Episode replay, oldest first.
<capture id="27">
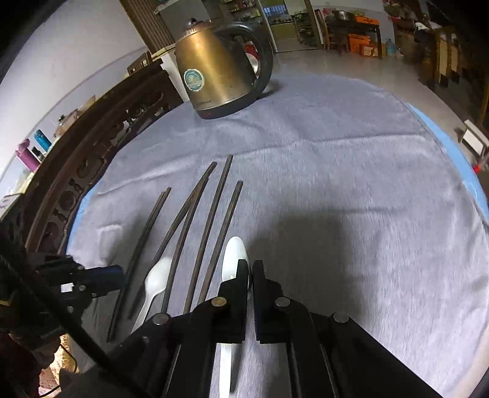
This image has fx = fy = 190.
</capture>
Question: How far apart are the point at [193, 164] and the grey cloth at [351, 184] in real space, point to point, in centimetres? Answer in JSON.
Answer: {"value_cm": 23.4}

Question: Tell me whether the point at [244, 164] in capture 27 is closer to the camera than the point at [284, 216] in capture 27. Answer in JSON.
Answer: {"value": false}

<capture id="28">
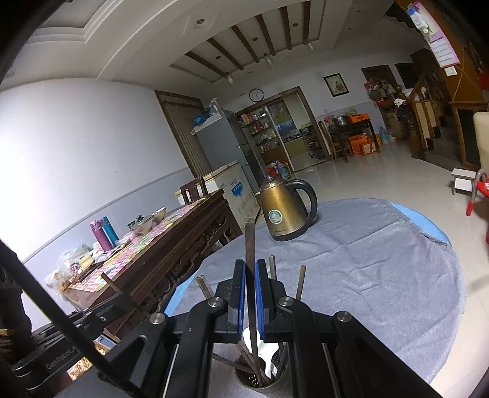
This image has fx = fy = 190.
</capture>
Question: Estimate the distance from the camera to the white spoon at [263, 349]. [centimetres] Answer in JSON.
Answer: {"value_cm": 21.4}

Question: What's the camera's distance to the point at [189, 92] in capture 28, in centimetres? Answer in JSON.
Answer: {"value_cm": 320.3}

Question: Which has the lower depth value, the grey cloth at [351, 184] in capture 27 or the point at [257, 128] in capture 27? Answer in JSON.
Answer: {"value": "grey cloth at [351, 184] in capture 27"}

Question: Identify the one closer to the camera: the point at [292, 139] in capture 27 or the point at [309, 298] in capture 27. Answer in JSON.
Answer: {"value": "point at [309, 298] in capture 27"}

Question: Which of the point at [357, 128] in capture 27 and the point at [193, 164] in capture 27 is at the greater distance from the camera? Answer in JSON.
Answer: {"value": "point at [193, 164] in capture 27"}

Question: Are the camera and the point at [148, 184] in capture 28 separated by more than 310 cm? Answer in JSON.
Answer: {"value": false}

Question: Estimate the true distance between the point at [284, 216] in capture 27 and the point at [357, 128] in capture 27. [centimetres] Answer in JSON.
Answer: {"value_cm": 18.4}

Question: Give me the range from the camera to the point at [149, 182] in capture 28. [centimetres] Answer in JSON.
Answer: {"value_cm": 191.1}

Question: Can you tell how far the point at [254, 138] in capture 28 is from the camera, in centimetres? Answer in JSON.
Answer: {"value_cm": 462.5}

